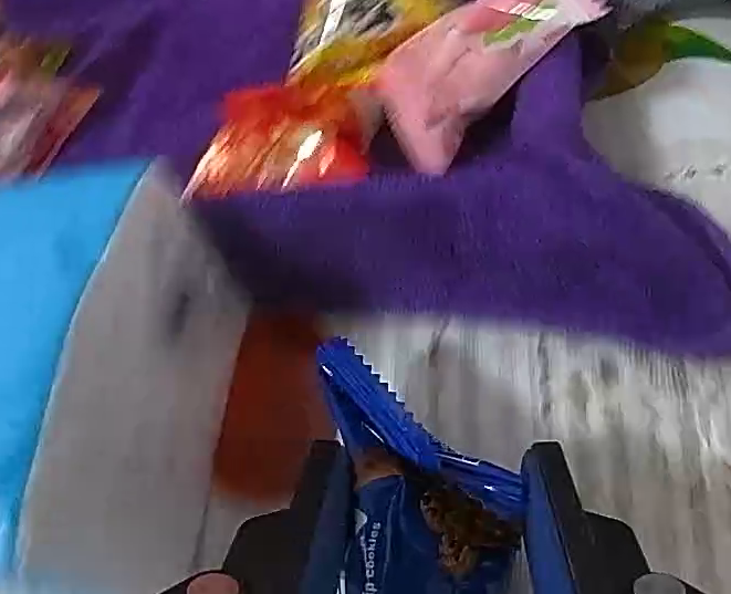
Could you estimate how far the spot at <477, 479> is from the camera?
4.2 in from the camera.
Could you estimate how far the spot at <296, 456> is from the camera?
6.0 in from the camera.
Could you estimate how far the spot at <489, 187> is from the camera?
5.3 in from the camera.
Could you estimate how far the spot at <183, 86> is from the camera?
10.0 in from the camera.
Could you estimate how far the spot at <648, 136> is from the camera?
7.1 in from the camera.
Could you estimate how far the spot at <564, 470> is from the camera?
4.0 in from the camera.
